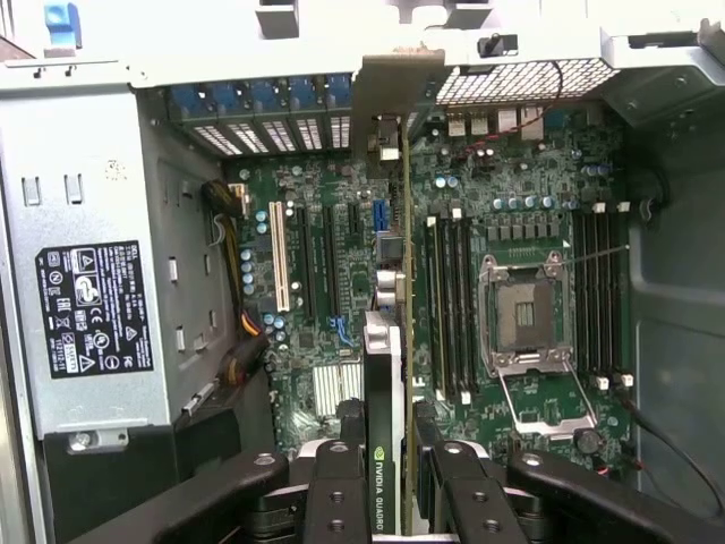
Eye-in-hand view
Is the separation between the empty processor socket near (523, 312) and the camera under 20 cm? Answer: no
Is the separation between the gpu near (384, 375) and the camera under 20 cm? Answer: yes
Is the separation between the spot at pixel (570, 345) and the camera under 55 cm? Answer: yes
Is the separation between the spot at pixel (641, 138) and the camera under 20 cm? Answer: no
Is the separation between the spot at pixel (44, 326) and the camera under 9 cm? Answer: no
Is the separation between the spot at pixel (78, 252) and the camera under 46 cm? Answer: yes
